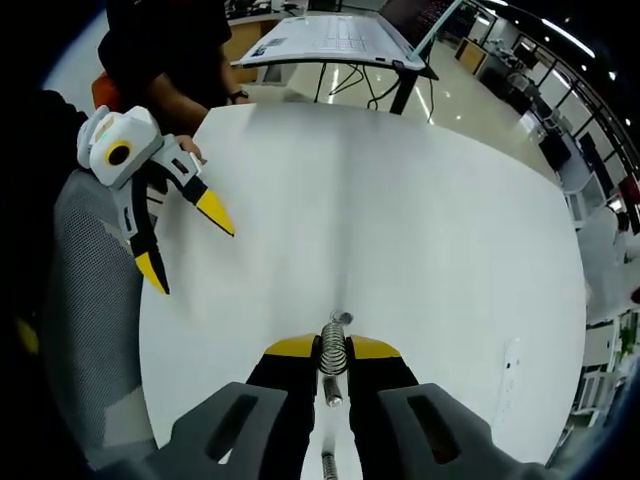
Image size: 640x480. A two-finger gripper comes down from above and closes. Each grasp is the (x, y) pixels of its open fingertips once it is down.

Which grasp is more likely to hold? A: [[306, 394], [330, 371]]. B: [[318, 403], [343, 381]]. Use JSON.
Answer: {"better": "B", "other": "slips"}

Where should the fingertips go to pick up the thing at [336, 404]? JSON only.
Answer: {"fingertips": [[322, 377], [340, 405]]}

